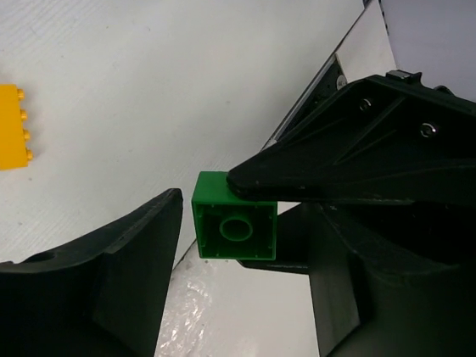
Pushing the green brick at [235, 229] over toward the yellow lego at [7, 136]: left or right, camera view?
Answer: Left
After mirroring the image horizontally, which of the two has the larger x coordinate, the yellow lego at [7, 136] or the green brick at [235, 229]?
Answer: The yellow lego
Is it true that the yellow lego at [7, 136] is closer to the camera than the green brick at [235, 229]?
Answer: No
